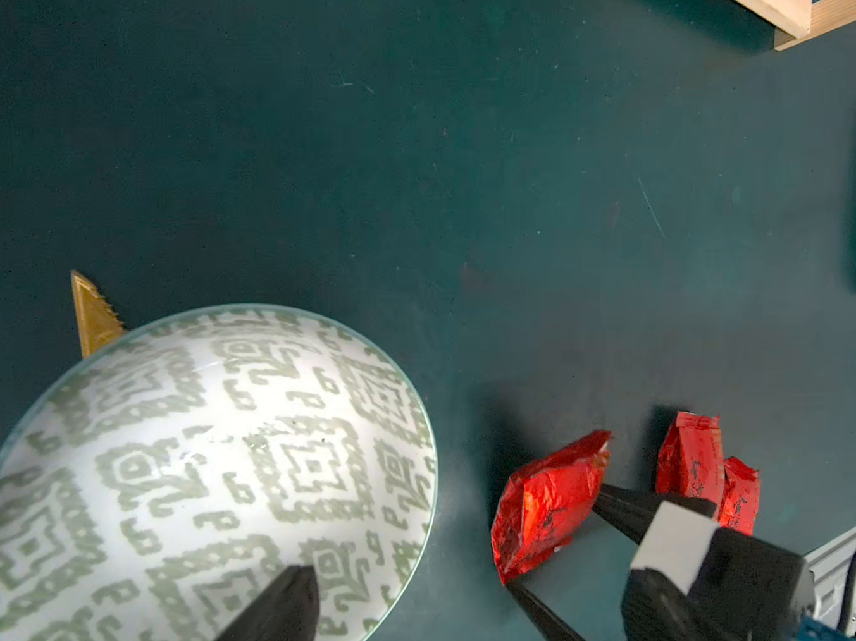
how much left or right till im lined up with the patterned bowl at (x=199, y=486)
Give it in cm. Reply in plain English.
Taken left-right from the claw, the patterned bowl at (x=199, y=486) is located 9.8 cm to the left.

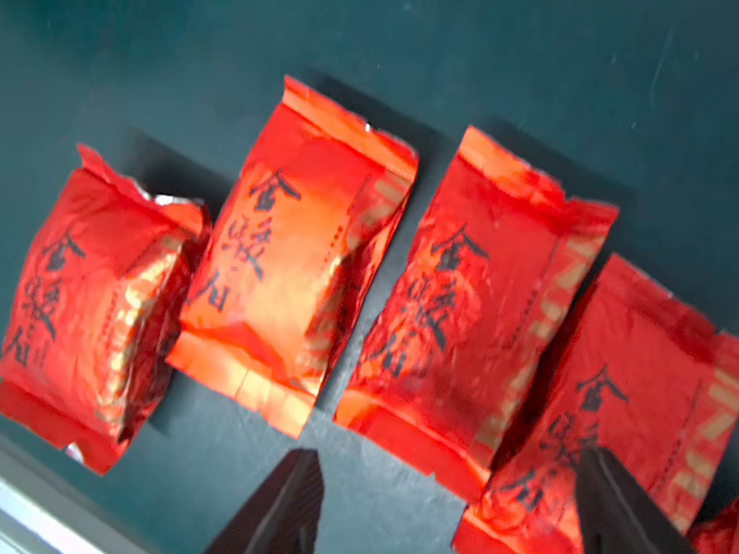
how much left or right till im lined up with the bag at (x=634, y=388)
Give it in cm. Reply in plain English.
Taken left-right from the claw, the bag at (x=634, y=388) is located 6.0 cm to the right.

